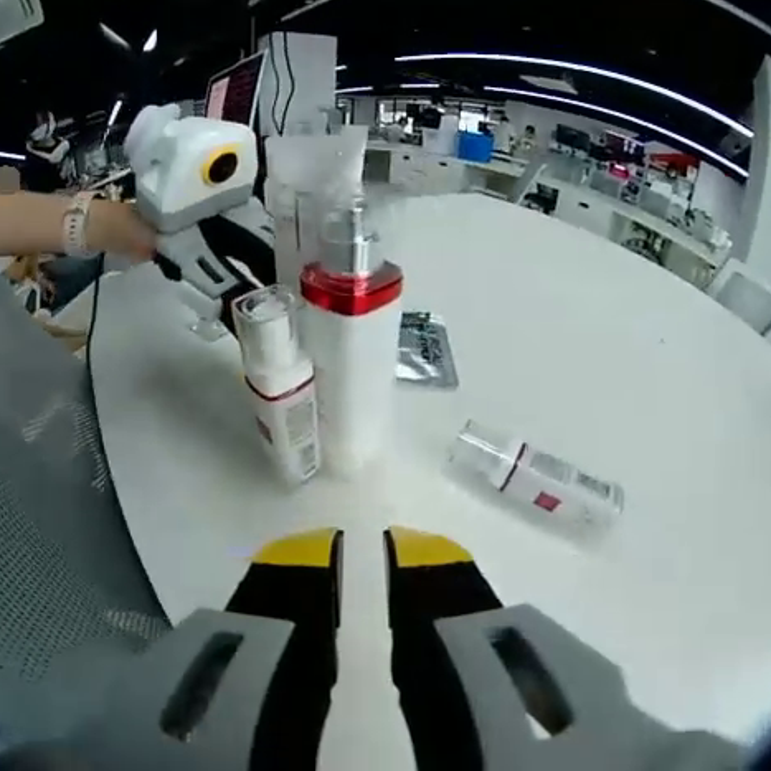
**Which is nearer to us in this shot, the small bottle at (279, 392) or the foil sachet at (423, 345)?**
small bottle

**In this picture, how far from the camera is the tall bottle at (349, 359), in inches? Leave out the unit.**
6.0

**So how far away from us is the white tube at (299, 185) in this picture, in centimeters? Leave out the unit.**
13.9

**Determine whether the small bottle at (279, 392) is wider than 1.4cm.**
yes

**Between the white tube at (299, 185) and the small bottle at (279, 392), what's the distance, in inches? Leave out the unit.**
3.7

